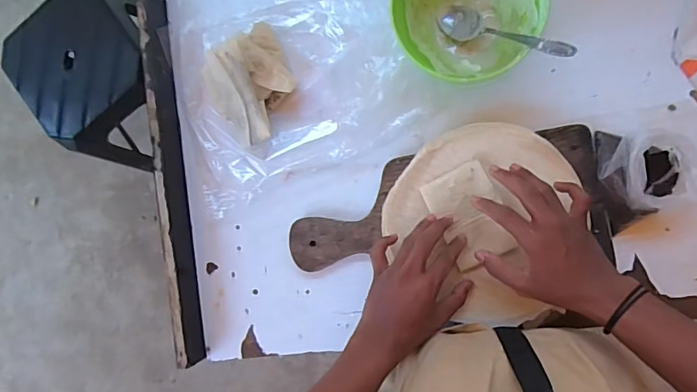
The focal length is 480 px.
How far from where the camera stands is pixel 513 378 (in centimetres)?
38.9

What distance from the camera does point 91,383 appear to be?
1.418 meters

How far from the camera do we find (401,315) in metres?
0.459

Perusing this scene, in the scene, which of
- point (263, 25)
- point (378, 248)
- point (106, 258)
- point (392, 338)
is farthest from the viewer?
point (106, 258)

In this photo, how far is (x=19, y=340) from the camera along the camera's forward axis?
4.980 feet

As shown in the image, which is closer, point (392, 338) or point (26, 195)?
point (392, 338)

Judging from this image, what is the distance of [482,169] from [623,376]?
9.14 inches

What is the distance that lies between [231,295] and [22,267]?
49.41 inches

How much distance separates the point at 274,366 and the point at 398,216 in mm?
1030

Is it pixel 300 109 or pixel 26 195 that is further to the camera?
pixel 26 195

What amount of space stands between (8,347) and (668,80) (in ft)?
5.985

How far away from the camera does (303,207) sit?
0.583 meters

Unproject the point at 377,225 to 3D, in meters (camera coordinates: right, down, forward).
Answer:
(0.033, 0.034, 0.552)

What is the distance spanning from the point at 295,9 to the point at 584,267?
418 millimetres

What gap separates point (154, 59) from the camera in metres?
0.582

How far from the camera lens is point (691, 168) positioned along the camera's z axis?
0.468 m

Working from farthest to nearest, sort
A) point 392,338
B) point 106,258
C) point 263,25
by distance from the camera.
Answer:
point 106,258 > point 263,25 > point 392,338

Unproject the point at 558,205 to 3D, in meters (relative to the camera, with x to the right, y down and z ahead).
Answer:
(0.201, 0.009, 0.455)

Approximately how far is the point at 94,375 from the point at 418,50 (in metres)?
1.405

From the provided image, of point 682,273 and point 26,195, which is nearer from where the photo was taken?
point 682,273

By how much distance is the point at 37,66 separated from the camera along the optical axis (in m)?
0.961

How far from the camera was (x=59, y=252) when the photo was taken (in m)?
1.474

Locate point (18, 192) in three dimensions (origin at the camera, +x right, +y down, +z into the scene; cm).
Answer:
(-99.6, -0.9, 148.1)
